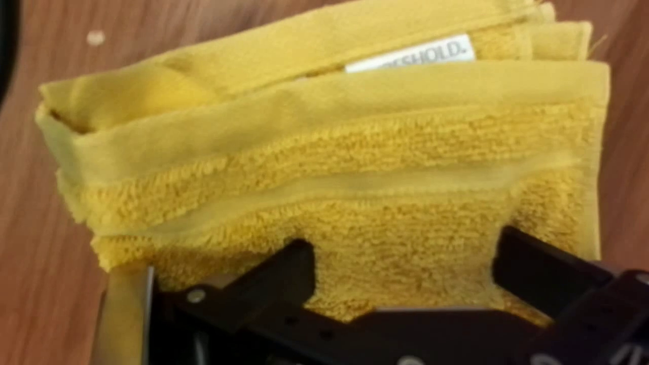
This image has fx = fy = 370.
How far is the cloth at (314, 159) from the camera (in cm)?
13.4
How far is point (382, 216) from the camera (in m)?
0.140
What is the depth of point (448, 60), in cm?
12.9
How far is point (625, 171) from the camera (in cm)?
15.8
